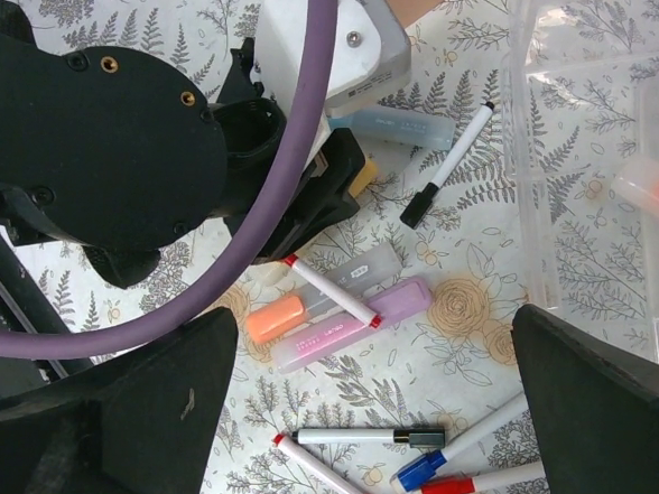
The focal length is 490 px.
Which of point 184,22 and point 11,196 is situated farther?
point 184,22

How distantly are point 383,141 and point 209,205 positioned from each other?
22.6 cm

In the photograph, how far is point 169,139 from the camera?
0.15m

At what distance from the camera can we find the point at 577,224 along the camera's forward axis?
1.028 ft

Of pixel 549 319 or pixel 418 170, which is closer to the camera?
pixel 549 319

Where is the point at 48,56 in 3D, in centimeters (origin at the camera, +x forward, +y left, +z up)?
(12.7, 6.9, 4.7)

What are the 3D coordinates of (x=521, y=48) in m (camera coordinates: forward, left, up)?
(0.340, -0.139, 0.144)

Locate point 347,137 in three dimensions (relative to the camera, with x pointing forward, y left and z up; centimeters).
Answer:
(23.4, -0.9, 5.3)

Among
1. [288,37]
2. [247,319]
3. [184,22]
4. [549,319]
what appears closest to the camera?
[549,319]

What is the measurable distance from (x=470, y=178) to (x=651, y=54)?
152 mm

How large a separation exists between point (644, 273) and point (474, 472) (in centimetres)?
17.2

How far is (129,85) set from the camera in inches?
5.44

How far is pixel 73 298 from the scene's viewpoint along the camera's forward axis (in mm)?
405

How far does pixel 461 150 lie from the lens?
0.33 meters

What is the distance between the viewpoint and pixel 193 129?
0.15m

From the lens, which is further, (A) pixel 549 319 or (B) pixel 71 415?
(A) pixel 549 319

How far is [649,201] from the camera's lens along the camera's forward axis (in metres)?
0.23

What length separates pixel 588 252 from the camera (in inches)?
12.16

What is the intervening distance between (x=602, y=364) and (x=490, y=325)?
23.9cm

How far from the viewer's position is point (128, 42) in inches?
16.79

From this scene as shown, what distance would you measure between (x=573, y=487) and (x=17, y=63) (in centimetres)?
16.1

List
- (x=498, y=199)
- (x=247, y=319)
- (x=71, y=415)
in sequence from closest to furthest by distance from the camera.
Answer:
(x=71, y=415)
(x=498, y=199)
(x=247, y=319)

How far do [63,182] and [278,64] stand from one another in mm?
102
